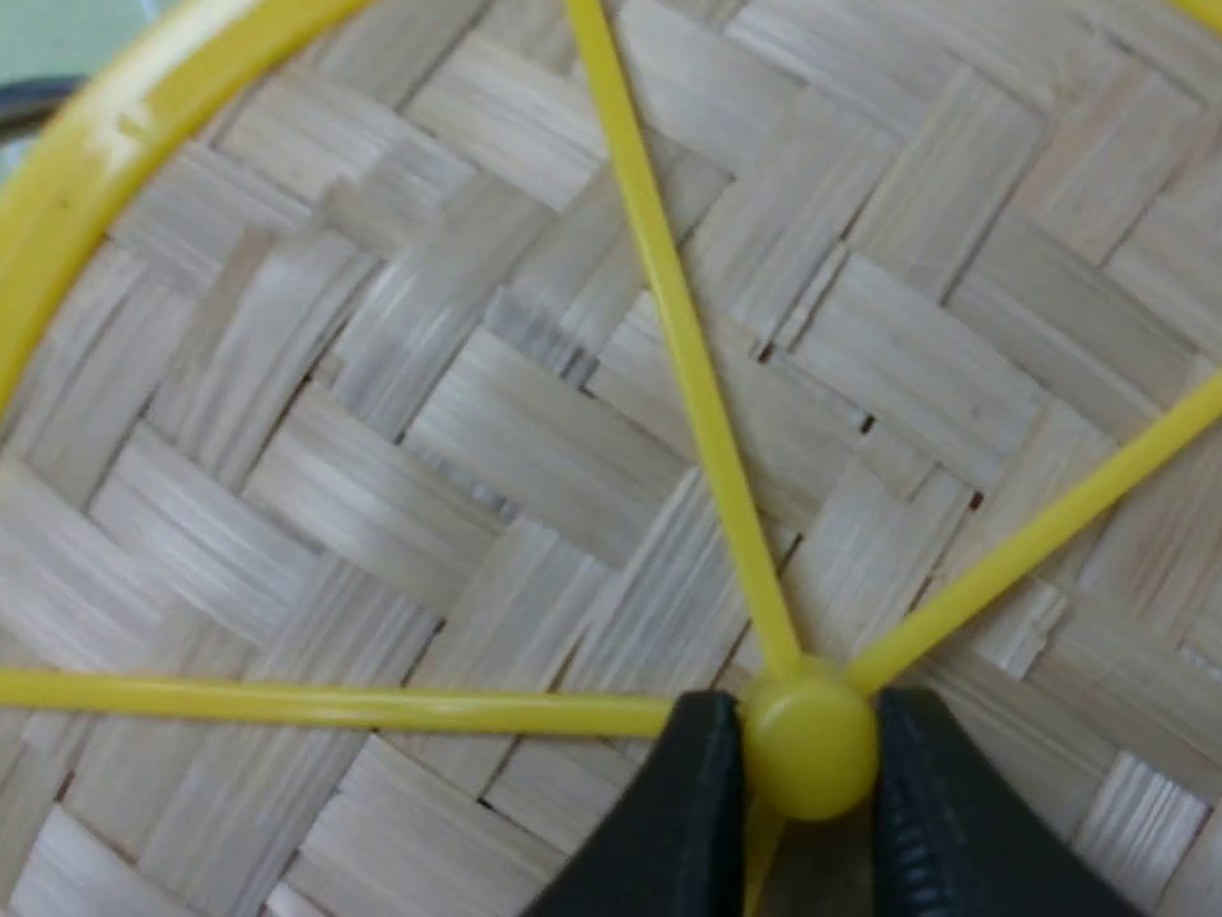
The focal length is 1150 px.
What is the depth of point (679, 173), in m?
0.133
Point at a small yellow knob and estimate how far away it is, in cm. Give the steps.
Position in the image: (808, 715)
Edge pixels: (744, 744), (877, 734)
Span in pixels = √((877 - 744)² + (744 - 734)²) = 133 px
True span ≈ 1.2 cm
Distance from the camera = focal length · true span / span in pixels = 1150 · 1.2 / 133 = 10.4 cm
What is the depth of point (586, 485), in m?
0.125
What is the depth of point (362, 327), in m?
0.127
